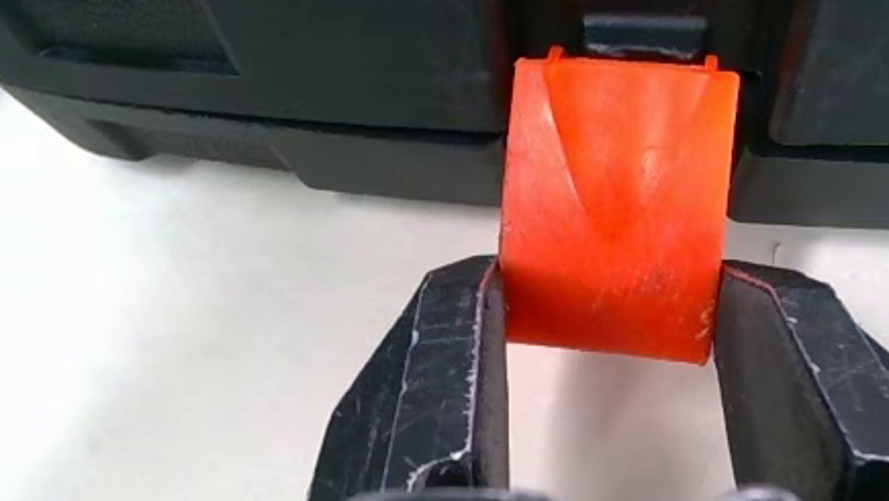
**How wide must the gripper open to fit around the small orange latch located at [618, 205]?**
2.7 cm.

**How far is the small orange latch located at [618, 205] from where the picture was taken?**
9.7 cm.

